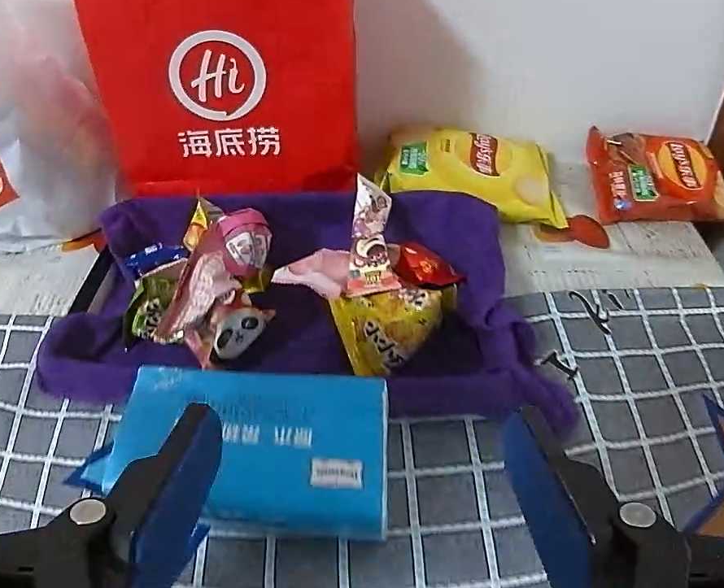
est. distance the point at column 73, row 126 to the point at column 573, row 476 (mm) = 496
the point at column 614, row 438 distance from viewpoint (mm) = 300
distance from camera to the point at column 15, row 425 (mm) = 311
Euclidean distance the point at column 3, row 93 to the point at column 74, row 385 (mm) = 262
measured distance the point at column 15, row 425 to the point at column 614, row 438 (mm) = 440
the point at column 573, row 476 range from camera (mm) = 83
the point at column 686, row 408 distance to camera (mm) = 312
